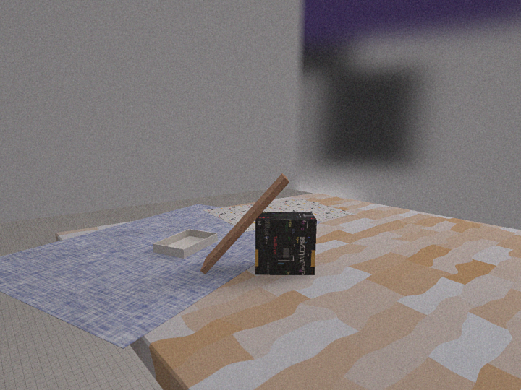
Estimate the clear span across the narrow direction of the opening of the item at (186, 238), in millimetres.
56 mm
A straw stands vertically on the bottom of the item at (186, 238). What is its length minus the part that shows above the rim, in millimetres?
12 mm
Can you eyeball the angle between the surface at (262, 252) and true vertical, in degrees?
0 degrees
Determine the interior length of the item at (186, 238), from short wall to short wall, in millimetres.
89 mm
